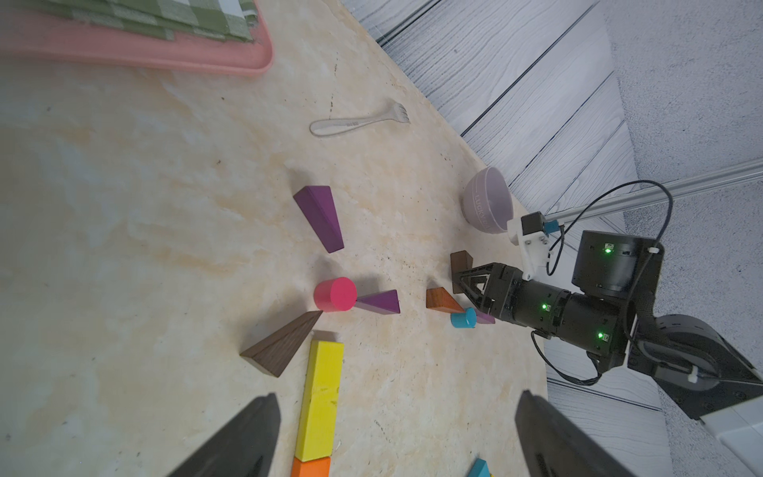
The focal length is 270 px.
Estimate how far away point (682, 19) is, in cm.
38.2
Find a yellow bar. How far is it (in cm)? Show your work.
Location: (324, 365)
Opposite edges: (302, 399), (337, 404)
Apparent size = sqrt((337 - 302)^2 + (404 - 399)^2) = 35 px
Physical size ≈ 3.1 cm
Depth = focal length * physical size / apparent size = 270 * 3.1 / 35 = 23.9 cm
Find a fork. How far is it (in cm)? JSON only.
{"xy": [327, 126], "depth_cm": 30.5}
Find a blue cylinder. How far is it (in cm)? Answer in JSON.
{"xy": [462, 320], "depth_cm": 40.0}
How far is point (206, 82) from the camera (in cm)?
22.2
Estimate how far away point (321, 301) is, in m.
0.252
